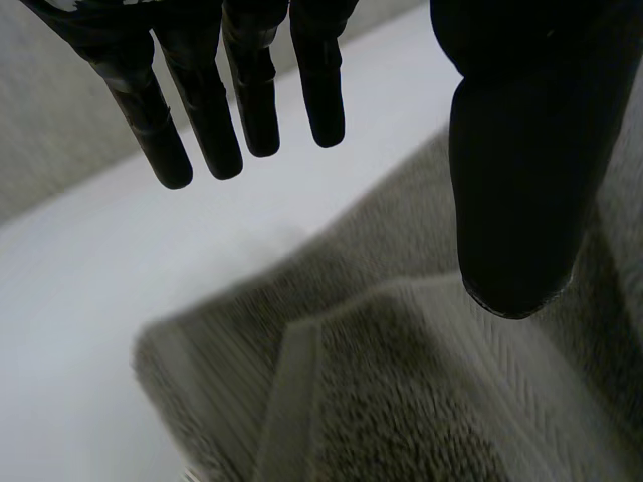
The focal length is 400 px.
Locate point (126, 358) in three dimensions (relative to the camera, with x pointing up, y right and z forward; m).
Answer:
(-0.086, -0.148, 0.295)

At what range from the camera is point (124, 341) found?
1.012 feet

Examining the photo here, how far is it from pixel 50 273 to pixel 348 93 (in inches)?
16.25

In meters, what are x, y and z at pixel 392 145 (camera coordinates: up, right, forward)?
(0.102, 0.072, 0.406)

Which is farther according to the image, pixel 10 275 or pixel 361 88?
pixel 361 88

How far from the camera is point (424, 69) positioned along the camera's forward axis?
52.1 centimetres

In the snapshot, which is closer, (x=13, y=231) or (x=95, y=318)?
(x=95, y=318)

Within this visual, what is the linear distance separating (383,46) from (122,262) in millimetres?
508

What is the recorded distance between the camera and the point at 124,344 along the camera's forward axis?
306 mm

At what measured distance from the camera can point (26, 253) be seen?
46.0 cm

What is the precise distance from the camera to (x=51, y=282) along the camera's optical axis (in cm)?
39.5

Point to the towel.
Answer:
(402, 403)

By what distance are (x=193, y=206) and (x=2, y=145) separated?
1.013 feet

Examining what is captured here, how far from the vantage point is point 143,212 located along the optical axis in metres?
0.448

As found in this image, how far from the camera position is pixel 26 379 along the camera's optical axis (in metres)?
0.308

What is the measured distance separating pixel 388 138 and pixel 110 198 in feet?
1.177

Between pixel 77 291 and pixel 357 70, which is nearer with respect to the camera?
pixel 77 291

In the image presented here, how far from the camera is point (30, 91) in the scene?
50.7 cm
